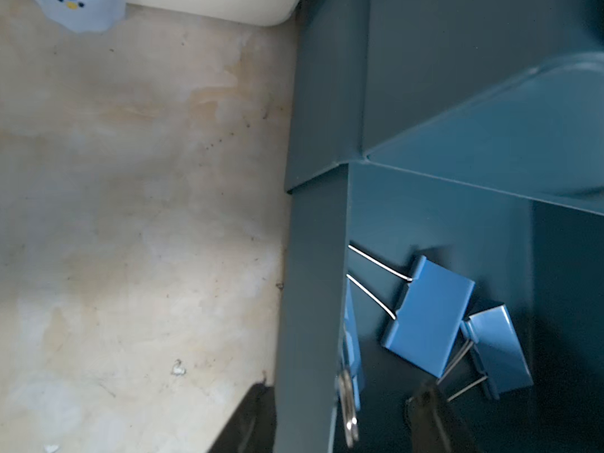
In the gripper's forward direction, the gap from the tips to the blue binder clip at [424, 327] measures 8.3 cm.
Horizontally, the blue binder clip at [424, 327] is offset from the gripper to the right.
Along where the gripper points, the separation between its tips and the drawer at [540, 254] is 14.7 cm.
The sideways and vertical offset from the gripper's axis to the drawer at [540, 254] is 13.1 cm right and 6.6 cm down.
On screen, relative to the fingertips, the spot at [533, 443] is lower.
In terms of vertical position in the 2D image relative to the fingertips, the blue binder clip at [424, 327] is further up.
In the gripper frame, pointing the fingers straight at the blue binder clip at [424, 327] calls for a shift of 3.9 cm right and 6.3 cm down.
